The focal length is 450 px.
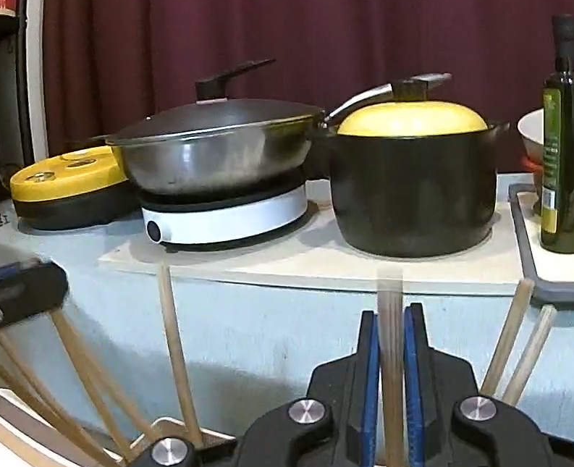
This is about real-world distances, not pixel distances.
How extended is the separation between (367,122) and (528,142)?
230 millimetres

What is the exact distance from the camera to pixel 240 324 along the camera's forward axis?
47.6 cm

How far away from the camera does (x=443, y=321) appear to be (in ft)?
1.34

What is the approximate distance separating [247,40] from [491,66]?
517 mm

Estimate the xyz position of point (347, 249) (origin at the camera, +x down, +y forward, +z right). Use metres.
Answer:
(0.020, 0.549, 0.075)

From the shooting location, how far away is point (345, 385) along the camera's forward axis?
9.1 cm

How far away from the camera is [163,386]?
1.626ft

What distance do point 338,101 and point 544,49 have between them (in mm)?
421

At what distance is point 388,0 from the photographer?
781 millimetres

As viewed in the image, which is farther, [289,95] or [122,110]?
[122,110]

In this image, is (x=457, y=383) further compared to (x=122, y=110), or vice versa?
(x=122, y=110)

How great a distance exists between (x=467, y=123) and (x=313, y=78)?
1.583 feet

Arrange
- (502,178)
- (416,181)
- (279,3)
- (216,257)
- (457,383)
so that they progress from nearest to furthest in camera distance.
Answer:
(457,383), (416,181), (216,257), (502,178), (279,3)

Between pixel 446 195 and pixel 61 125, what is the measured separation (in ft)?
3.34

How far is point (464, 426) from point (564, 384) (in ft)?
1.05

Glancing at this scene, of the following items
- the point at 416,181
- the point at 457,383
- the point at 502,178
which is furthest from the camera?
the point at 502,178

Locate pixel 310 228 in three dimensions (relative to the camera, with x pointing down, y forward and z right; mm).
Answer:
(-7, 632, 33)

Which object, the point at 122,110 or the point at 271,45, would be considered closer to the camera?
the point at 271,45

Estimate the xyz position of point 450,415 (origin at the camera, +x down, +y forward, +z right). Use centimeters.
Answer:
(3.6, 7.8, 3.0)

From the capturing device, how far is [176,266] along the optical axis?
0.56 meters

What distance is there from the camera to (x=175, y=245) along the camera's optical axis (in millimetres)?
625

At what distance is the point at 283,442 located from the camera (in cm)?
7.3

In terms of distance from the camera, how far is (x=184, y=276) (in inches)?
21.71
